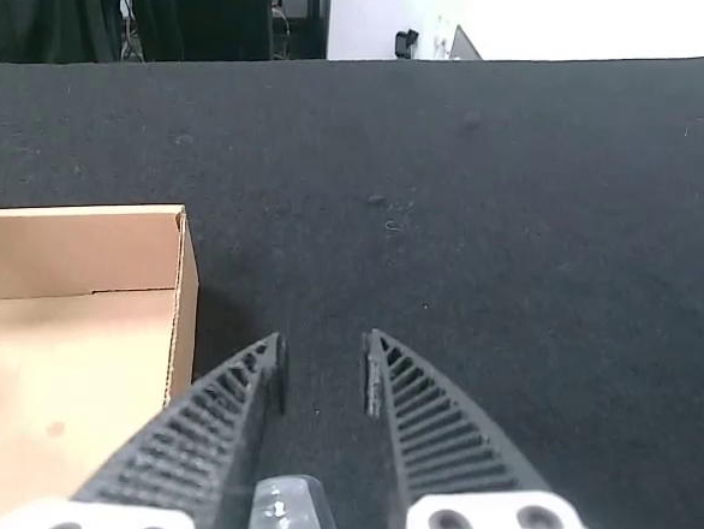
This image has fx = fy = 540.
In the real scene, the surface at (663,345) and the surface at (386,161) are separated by 0.181 m, point to point.
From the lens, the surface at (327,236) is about 0.303 m away.
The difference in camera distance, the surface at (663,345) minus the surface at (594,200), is -0.065 m.
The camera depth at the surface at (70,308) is 0.260 m.
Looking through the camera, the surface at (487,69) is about 0.420 m away.
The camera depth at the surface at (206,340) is 0.259 m.
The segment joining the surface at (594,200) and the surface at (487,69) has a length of 0.150 m.
